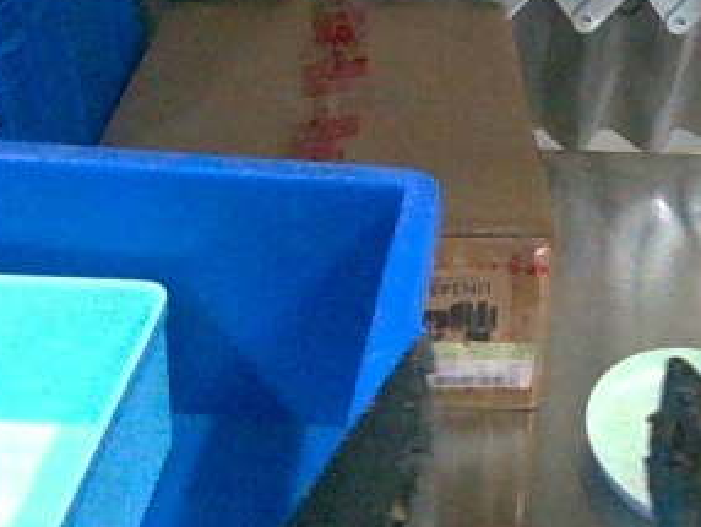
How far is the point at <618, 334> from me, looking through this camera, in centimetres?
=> Roughly 89.2 cm.
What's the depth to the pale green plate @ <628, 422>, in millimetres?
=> Roughly 792 mm.
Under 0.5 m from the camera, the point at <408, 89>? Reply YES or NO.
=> NO.
